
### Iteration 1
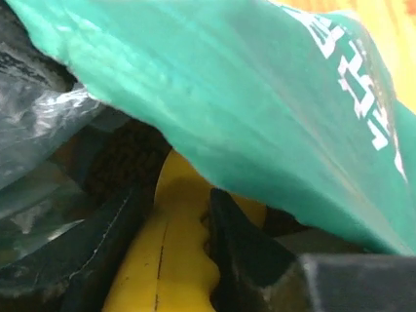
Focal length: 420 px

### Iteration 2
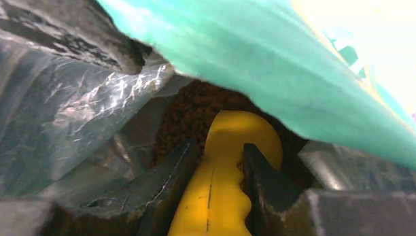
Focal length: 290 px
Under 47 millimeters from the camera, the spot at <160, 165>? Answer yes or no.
no
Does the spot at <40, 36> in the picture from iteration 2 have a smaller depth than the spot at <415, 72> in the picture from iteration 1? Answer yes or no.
yes
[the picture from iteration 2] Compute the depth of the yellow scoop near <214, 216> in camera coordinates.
about 69 millimeters
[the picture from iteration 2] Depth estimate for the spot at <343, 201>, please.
about 32 millimeters
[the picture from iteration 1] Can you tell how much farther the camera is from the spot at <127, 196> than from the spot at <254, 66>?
about 61 millimeters
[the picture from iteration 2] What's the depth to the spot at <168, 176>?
about 94 millimeters
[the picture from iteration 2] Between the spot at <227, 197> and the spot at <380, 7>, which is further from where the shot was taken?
the spot at <380, 7>
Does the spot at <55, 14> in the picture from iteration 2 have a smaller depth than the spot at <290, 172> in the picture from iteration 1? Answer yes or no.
yes
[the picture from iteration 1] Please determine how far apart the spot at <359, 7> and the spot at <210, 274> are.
about 430 millimeters
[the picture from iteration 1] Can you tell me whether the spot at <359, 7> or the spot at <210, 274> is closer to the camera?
the spot at <210, 274>
